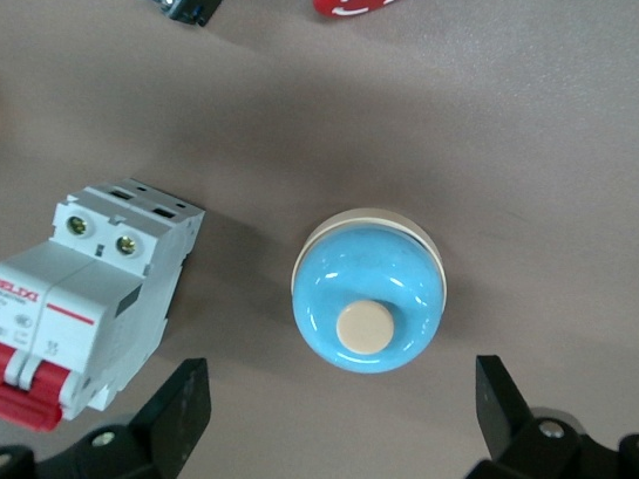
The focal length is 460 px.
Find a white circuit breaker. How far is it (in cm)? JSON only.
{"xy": [81, 300], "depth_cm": 13.6}
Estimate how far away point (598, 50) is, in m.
0.168
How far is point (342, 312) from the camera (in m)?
0.157
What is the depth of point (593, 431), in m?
0.209
